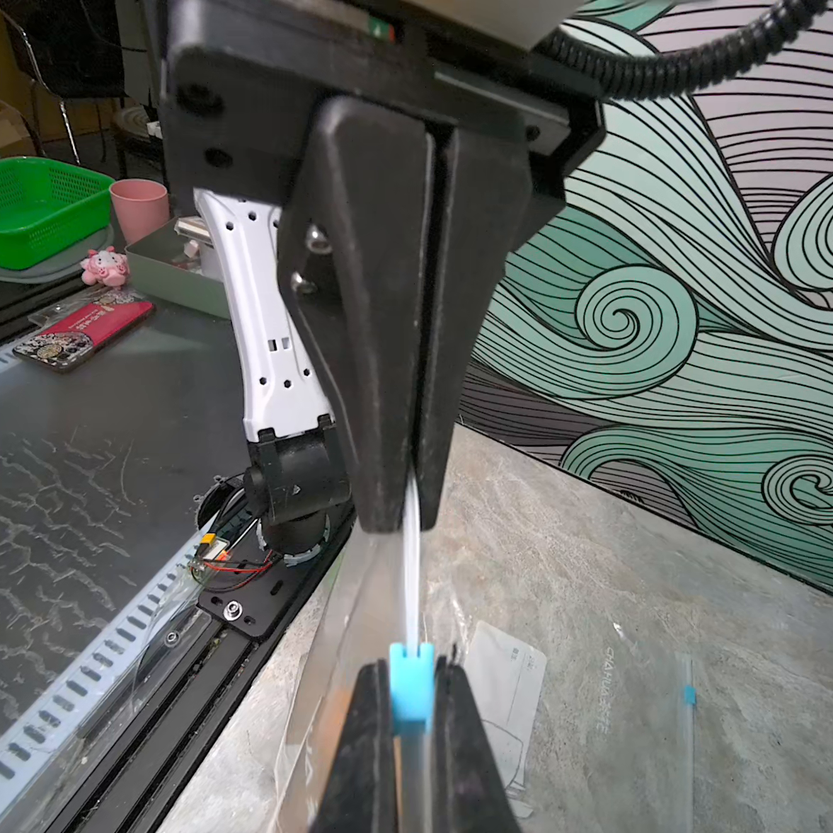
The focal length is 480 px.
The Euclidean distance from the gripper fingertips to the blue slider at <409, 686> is 8 millimetres.
